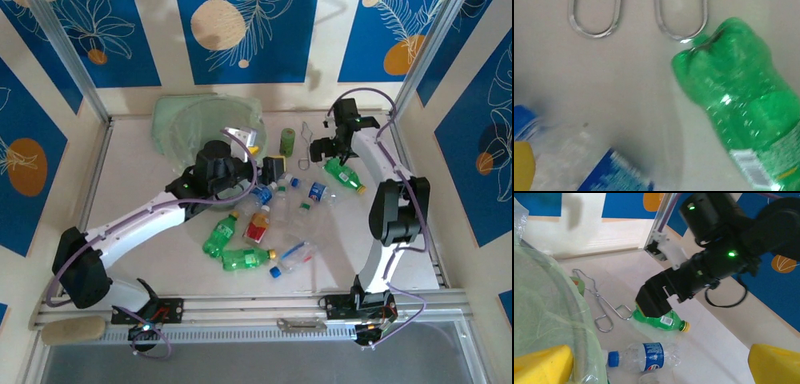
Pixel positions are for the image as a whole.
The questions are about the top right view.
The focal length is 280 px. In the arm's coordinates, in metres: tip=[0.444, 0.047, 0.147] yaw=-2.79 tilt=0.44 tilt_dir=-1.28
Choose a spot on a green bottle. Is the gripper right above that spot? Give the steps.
Green bottle: pixel (750, 113)
Going straight down, the gripper lands at: (668, 93)
Gap right in the image ~ 0.047 m
Gap up in the image ~ -0.001 m
Image right, in the arm's axes = (cos(yaw), sin(yaw)) = (cos(-2.79), sin(-2.79)) = (-0.939, -0.344)
Image up, in the arm's axes = (-sin(yaw), cos(yaw)) = (0.344, -0.939)
Move = gap right * image right + gap up * image up = 0.047 * (-0.939, -0.344) + (-0.001) * (0.344, -0.939) = (-0.044, -0.015) m
Target = tip + move = (0.444, 0.047) + (-0.044, -0.015) = (0.400, 0.032) m
Distance to move = sqrt((-0.044)**2 + (-0.015)**2) = 0.046 m
Lined up (within 0.02 m)? 0.046 >= 0.02, so no
